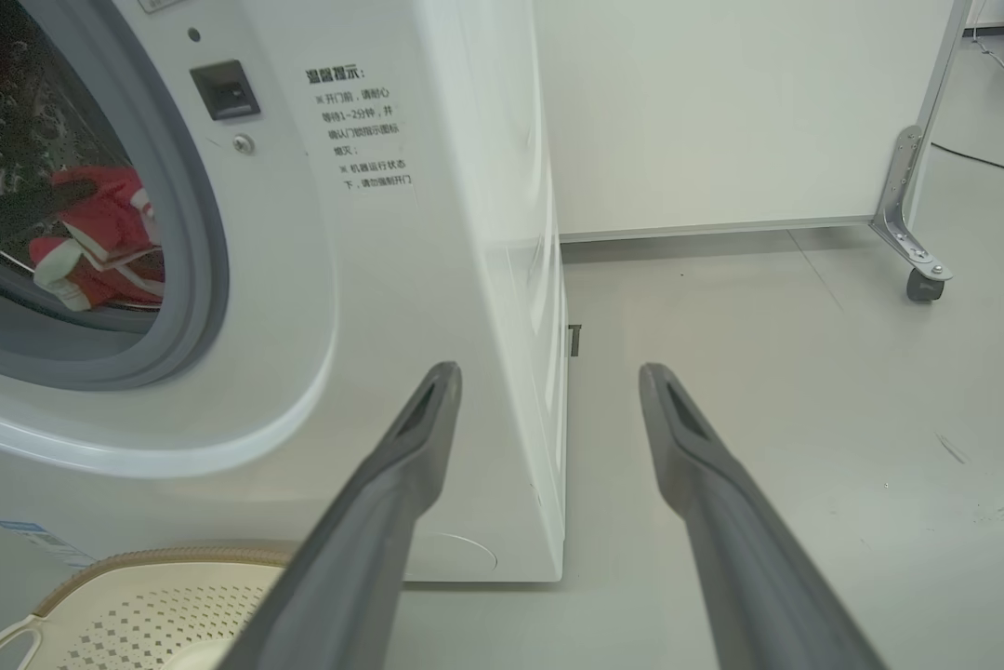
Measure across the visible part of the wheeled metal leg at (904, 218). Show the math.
True size ≈ 24.0 cm
Edges: (892, 157), (921, 300)
Size in pixels = √((921 − 892)² + (300 − 157)²) = 146 px
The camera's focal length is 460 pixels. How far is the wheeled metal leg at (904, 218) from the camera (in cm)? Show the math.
Distance from the camera = focal length × true size ÷ size in pixels = 460 × 24.0 ÷ 146 = 75.6 cm
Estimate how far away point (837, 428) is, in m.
0.578
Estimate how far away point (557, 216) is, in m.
0.848
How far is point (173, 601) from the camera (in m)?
0.418
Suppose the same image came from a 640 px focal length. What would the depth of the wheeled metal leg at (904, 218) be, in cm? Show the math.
Distance from the camera = focal length × true size ÷ size in pixels = 640 × 24.0 ÷ 146 = 105.2 cm
